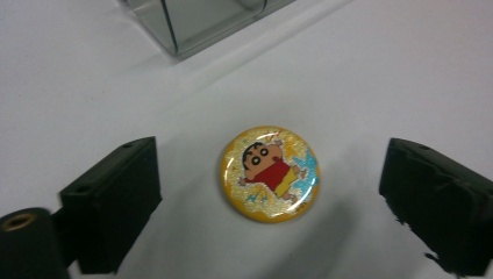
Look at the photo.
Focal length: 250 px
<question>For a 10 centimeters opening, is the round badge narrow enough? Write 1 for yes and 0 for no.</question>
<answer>1</answer>
